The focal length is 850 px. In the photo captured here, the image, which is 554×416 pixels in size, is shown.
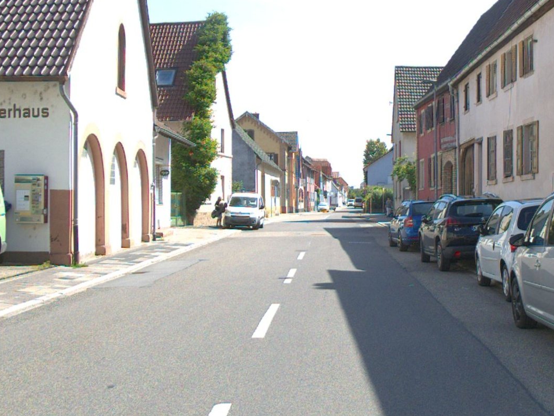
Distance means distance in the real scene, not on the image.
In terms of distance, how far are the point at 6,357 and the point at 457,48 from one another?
4146cm

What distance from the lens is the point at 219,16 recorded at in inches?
1911

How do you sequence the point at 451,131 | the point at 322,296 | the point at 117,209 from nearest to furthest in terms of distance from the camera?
the point at 322,296
the point at 117,209
the point at 451,131

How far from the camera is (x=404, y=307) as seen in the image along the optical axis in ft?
39.6

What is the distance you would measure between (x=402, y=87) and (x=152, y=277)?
46.2m

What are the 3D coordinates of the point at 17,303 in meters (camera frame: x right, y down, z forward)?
(-3.90, 1.37, 13.12)

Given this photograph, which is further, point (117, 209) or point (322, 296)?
point (117, 209)

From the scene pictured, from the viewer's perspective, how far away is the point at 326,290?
45.9 feet

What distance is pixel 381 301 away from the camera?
12684 mm

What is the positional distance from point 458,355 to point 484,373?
769 mm

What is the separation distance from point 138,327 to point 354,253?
45.4 feet

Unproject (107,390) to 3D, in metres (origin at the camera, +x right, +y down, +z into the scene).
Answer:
(-1.36, 1.40, 6.96)

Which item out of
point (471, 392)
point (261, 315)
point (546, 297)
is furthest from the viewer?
point (261, 315)

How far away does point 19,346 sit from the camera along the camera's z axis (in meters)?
9.25

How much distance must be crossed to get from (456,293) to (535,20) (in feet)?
39.7

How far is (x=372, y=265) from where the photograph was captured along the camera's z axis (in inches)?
769

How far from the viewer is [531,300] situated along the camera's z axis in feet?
32.0

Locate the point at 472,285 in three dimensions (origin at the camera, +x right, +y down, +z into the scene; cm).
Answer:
(347, 131, 1497)

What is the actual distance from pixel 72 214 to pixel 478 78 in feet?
56.4

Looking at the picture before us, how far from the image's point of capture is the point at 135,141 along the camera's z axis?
2707cm

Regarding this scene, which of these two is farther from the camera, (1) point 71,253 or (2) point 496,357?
(1) point 71,253

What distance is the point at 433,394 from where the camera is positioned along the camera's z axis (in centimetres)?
672

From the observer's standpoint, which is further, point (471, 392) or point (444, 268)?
point (444, 268)
